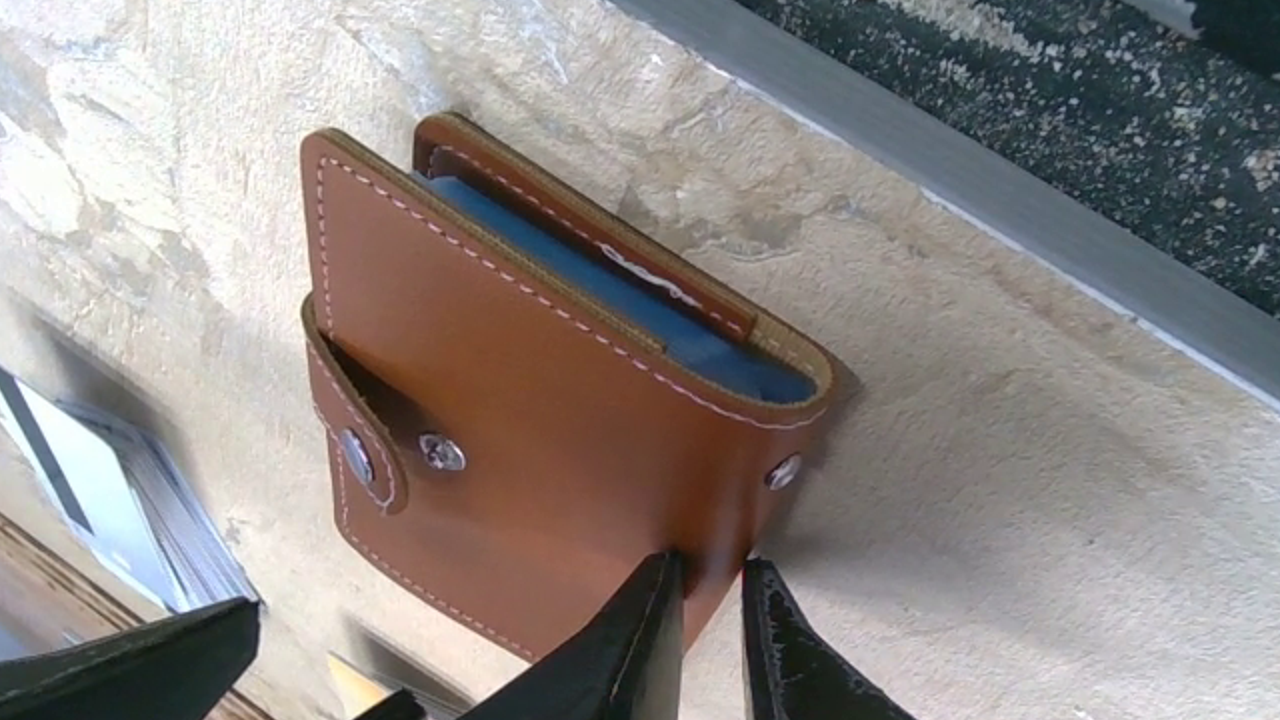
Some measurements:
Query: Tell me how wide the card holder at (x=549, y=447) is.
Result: 3.2 inches
